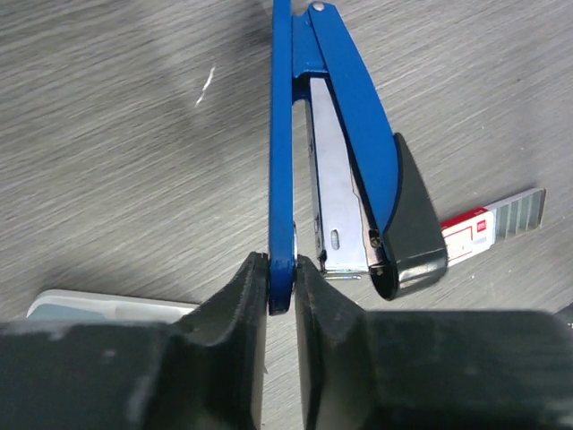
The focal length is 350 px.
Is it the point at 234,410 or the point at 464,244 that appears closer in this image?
the point at 234,410

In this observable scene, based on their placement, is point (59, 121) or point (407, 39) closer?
point (59, 121)

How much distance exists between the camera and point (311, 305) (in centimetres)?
8.8

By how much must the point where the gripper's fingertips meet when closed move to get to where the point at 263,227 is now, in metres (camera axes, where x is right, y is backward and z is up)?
(-0.013, -0.090, 0.011)

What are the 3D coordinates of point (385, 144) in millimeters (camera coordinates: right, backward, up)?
(41, -146, 30)

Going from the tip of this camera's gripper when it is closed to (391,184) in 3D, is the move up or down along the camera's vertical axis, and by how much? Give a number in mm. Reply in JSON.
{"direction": "up", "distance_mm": 31}

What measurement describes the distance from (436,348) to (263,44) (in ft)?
0.658

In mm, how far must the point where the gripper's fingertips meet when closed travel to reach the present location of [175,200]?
94

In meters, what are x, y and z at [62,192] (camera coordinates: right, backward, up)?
(-0.122, -0.189, 0.013)

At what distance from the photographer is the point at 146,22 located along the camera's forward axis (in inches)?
6.92

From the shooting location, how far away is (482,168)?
11.36 inches

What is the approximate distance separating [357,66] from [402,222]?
7.8cm

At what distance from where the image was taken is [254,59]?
19.9cm

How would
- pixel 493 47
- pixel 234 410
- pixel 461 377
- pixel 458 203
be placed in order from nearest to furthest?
pixel 461 377
pixel 234 410
pixel 493 47
pixel 458 203

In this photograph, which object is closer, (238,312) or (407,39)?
(238,312)

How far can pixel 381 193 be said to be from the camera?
0.137 meters

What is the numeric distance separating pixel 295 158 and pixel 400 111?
0.271 feet

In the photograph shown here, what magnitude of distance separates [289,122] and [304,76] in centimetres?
3.6

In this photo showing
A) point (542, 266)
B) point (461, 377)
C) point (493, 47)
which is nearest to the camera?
point (461, 377)

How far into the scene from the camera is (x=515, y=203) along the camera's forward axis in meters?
0.310

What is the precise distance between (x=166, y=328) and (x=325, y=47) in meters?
0.161

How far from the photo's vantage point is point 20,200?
0.184 metres

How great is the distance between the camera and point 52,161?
18.3cm

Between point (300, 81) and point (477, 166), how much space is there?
0.638ft

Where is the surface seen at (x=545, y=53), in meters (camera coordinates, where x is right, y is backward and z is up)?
(0.200, -0.269, 0.126)

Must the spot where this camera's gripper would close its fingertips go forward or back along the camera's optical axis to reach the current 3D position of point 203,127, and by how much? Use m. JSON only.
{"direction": "forward", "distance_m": 0.054}

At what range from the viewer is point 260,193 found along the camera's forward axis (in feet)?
0.753
